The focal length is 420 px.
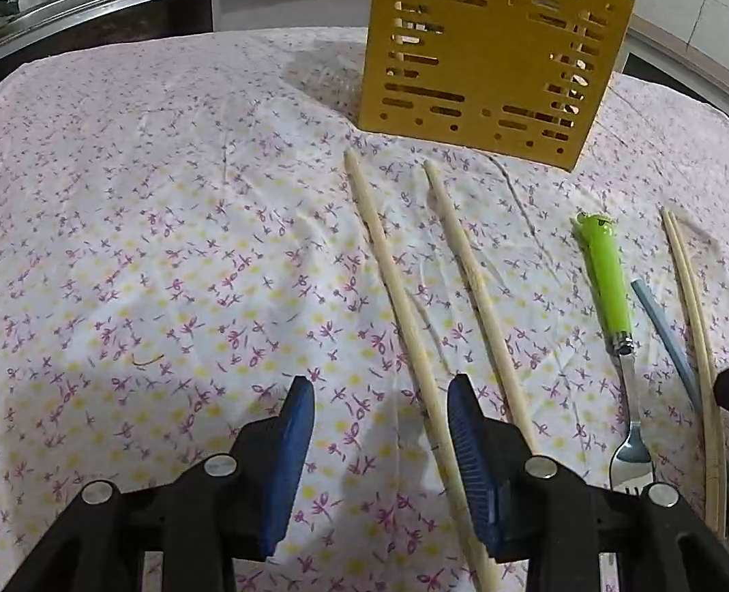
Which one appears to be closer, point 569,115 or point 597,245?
point 597,245

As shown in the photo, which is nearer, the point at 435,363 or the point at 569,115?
the point at 435,363

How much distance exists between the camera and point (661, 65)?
79.5 centimetres

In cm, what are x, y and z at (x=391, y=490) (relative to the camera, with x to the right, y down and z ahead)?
(0.8, 6.3, 12.6)

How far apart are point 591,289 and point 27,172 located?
349mm

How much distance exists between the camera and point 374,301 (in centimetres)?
17.1

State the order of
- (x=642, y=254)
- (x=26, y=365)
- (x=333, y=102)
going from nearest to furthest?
(x=26, y=365) < (x=642, y=254) < (x=333, y=102)

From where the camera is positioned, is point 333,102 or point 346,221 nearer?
point 346,221

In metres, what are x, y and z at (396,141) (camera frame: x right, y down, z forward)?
(0.019, -0.096, 0.249)

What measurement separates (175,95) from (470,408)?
298 mm

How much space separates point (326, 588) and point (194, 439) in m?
0.07

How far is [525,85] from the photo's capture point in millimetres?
219

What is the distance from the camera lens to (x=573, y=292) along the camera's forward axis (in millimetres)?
186

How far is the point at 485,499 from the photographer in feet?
0.23

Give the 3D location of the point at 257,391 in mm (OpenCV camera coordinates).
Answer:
(-38, 34, 143)

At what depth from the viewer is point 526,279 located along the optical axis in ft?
0.61

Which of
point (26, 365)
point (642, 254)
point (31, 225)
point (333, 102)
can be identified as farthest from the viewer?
point (333, 102)

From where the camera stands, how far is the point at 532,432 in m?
0.14

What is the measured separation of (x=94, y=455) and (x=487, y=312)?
0.532ft

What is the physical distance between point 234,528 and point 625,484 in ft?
0.47

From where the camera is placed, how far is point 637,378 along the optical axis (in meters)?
0.16

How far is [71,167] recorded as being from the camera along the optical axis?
21.1 centimetres

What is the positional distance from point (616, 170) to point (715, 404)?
0.19 m
